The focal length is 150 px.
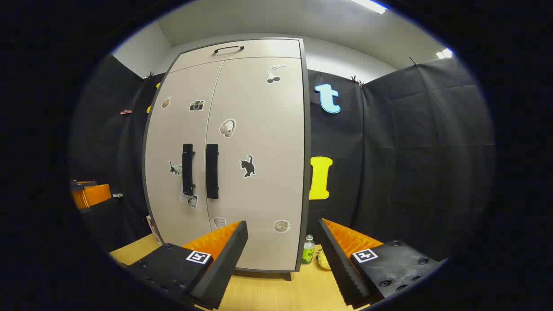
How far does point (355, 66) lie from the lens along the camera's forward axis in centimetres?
118.0

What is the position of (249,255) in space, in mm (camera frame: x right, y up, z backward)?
(-83, -341, -328)

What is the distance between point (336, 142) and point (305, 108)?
2.680 ft

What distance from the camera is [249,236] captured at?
1.086 feet

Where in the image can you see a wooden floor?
(271, 294)

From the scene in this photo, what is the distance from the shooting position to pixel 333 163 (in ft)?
3.420

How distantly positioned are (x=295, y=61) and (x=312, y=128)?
2.400 feet

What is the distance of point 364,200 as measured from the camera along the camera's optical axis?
918 millimetres

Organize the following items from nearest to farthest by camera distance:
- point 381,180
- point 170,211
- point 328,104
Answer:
point 170,211, point 381,180, point 328,104

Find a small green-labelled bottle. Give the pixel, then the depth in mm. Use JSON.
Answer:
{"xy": [308, 250], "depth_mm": 471}

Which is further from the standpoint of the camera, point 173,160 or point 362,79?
point 362,79

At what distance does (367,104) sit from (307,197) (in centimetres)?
118.5

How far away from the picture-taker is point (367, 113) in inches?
40.07

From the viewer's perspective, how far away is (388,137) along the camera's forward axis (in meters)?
0.824

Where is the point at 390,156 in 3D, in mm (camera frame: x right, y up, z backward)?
(813, -5, -799)

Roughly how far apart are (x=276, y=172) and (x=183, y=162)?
233 mm

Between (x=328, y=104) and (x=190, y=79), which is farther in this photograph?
(x=328, y=104)

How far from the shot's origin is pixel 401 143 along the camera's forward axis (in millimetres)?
718

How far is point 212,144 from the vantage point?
0.312 meters
